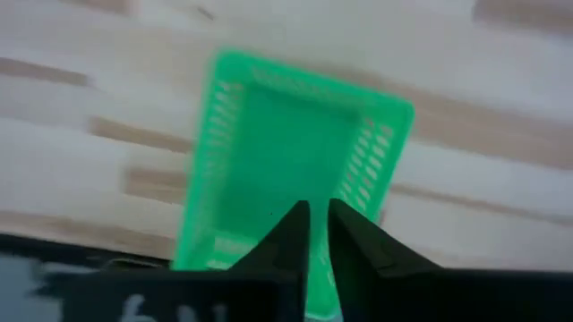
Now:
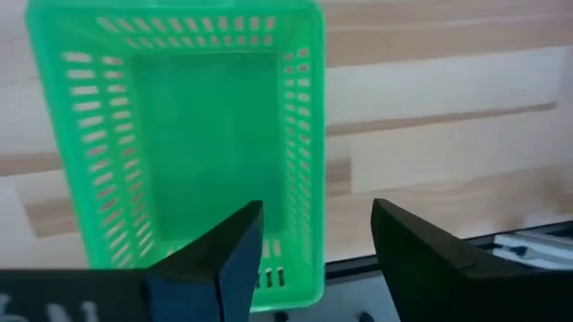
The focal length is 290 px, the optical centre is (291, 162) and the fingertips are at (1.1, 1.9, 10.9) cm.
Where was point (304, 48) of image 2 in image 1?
[389, 127]
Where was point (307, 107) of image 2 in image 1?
[379, 161]
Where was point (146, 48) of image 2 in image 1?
[264, 82]
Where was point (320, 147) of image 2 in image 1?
[382, 195]
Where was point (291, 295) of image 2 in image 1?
[313, 306]
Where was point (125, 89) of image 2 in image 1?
[238, 107]
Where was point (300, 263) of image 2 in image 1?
[323, 281]
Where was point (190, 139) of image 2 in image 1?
[269, 156]
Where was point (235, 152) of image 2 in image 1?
[300, 176]
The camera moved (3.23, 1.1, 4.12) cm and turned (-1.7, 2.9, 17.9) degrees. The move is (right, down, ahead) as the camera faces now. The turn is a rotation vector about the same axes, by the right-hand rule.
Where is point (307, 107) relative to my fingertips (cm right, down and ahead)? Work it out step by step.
Match in image 1: (379, 161)
Lens distortion: small
Corrected for the turn = (379, 161) rotated by (1.7, -2.9, -17.9) degrees = (358, 128)
Disparity in x = 358 - 307 = 51 px
Pixels from centre = 358 - 291 = 67 px
Depth = (focal length * move right - pixels from centre * move ahead) / disparity = (290 * 3.23 - 67 * 4.12) / 51 = (936.7 - 276.04) / 51 = 660.66 / 51 = 13.0 cm
Right of the camera = (x - centre x) * depth / focal length = (307 - 291) * 13.0 / 290 = 0.7 cm
Down from the camera = (y - centre y) * depth / focal length = (107 - 162) * 13.0 / 290 = -2.5 cm
Offset = (right, down, depth) - fingertips = (0.7, -2.5, 13.0) - (1.1, 1.9, 10.9) = (-0.4, -4.4, 2.1) cm
Between the fingers? no
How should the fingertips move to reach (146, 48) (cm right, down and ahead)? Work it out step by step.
Match in image 1: (264, 82)
Lens distortion: small
Corrected for the turn = (264, 82) rotated by (1.7, -2.9, -17.9) degrees = (224, 87)
Disparity in x = 224 - 146 = 78 px
Pixels from centre = 224 - 291 = -67 px
Depth = (focal length * move right - pixels from centre * move ahead) / disparity = (290 * 3.23 - (-67) * 4.12) / 78 = (936.7 - (-276.04)) / 78 = 1212.74 / 78 = 15.5 cm
Right of the camera: about -7.9 cm
Down from the camera: about -6.2 cm
Offset = (right, down, depth) - fingertips = (-7.9, -6.2, 15.5) - (1.1, 1.9, 10.9) = (-9.0, -8.1, 4.6) cm
Between the fingers? no
